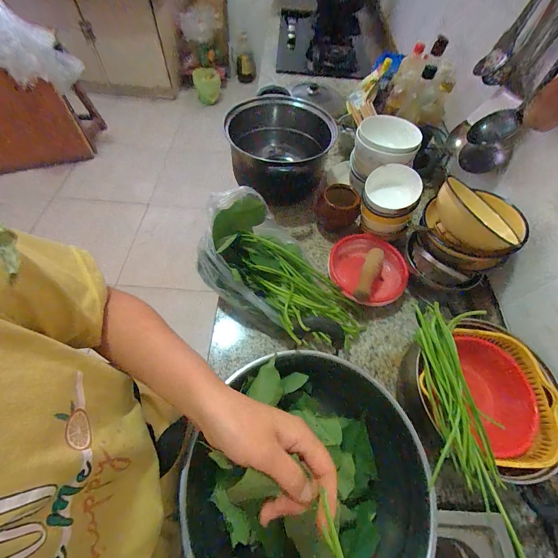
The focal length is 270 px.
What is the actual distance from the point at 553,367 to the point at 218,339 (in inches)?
23.81

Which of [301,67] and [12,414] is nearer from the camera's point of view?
[12,414]

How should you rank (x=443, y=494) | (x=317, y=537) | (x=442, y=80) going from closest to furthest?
(x=317, y=537), (x=443, y=494), (x=442, y=80)

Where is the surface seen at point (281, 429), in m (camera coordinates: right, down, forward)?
(0.002, 0.122, 0.221)

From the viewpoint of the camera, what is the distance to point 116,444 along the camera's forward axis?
247mm

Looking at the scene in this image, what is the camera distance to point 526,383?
458mm

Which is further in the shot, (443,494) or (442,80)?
(442,80)

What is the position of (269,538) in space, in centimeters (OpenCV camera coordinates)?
(-1.4, 36.1, 37.8)

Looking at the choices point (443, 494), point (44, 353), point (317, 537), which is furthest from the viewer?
point (443, 494)

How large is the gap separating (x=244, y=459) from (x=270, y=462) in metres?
0.020

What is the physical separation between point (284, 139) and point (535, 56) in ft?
1.901

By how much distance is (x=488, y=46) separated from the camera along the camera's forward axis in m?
0.607

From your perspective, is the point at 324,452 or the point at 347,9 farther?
the point at 347,9

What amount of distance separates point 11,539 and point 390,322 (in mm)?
614

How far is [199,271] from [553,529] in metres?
0.734

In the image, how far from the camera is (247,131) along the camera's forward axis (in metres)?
0.820

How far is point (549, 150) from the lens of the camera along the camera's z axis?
481mm

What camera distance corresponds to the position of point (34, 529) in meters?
0.169

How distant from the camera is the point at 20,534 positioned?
0.160 meters

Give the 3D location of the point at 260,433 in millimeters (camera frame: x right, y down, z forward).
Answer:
(-15, 123, 217)

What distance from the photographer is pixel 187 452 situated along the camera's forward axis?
363 mm

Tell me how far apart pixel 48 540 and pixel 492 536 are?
0.598 m

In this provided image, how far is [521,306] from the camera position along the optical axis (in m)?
0.523
